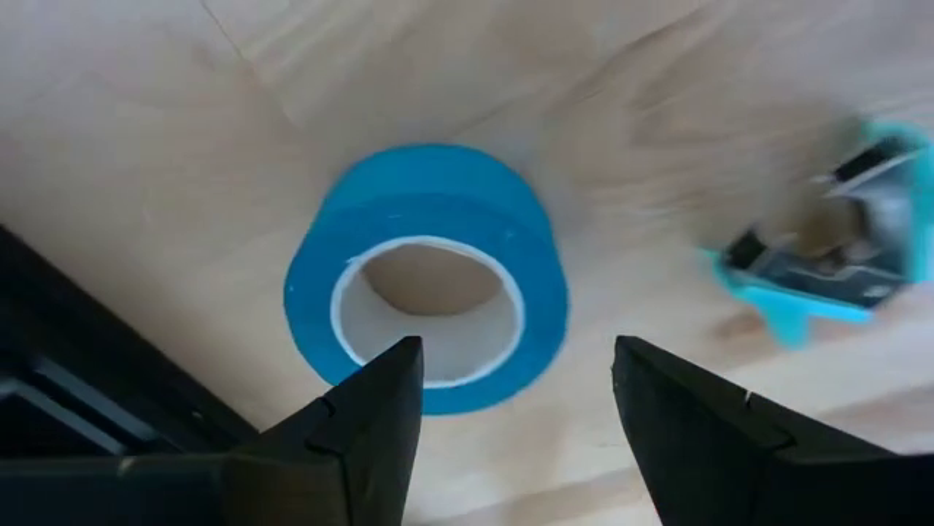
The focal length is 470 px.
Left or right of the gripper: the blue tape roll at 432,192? Left.
